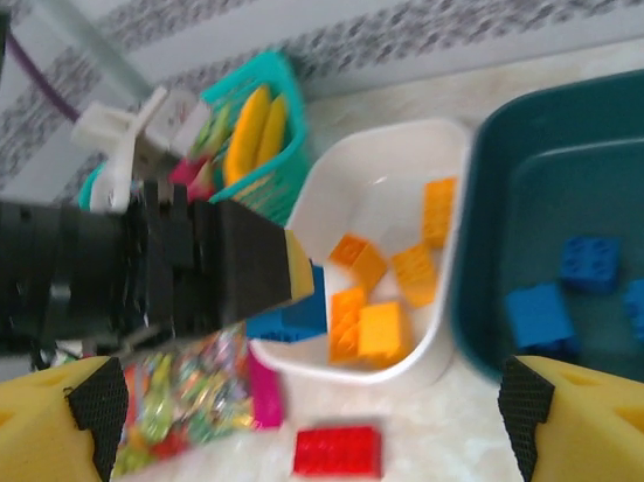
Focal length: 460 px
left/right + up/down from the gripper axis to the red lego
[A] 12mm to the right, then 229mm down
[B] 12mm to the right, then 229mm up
A
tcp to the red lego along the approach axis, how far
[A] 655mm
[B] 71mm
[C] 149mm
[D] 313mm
C
